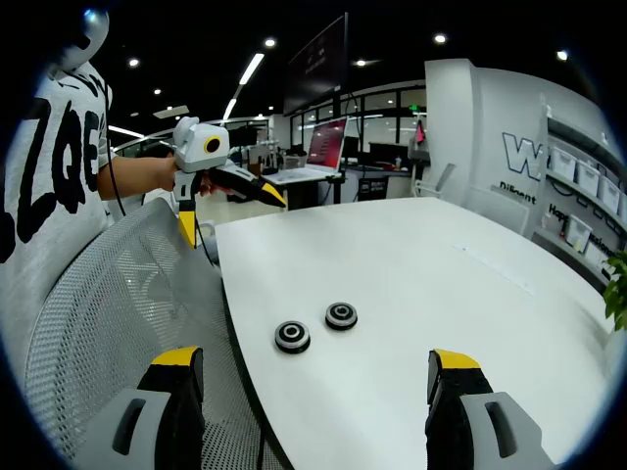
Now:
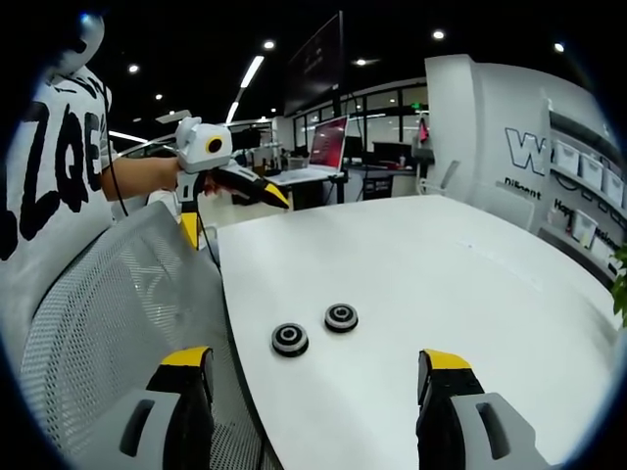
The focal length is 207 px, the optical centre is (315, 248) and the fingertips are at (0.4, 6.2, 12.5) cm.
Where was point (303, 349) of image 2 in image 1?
[305, 346]
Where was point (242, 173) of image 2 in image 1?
[239, 173]
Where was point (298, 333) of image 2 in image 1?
[300, 330]
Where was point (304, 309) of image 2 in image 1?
[302, 307]
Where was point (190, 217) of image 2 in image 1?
[188, 216]
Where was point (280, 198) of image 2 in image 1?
[277, 197]
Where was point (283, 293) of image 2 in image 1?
[280, 291]
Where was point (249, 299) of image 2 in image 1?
[249, 296]
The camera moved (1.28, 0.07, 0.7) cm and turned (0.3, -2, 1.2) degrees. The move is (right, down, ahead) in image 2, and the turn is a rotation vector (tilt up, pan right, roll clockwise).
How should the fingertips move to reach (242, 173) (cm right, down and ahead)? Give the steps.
Same point in image 1: (239, 173)
Lens distortion: small
With the camera's turn undone = (239, 173) rotated by (-0.3, 2, -1.2) degrees = (246, 177)
Disparity in x = 246 - 242 = 4 px, too small to triangulate
Depth ≈ 29.0 cm
Right of the camera ≈ -11.3 cm
Down from the camera ≈ -11.6 cm
From the fingertips = (right, down, depth) - fingertips = (-11.3, -11.6, 29.0) - (0.4, 6.2, 12.5) = (-11.7, -17.8, 16.5) cm
Between the fingers? no
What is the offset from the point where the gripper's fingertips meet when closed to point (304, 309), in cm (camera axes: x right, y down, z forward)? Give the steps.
Same point in image 1: (302, 307)
Lens distortion: small
With the camera's turn undone = (302, 307) rotated by (-0.3, 2, -1.2) degrees = (310, 308)
Disparity in x = 310 - 304 = 6 px, too small to triangulate
Depth ≈ 29.2 cm
Right of the camera ≈ -1.7 cm
Down from the camera ≈ 8.9 cm
From the fingertips = (right, down, depth) - fingertips = (-1.7, 8.9, 29.2) - (0.4, 6.2, 12.5) = (-2.1, 2.7, 16.7) cm
Between the fingers? no
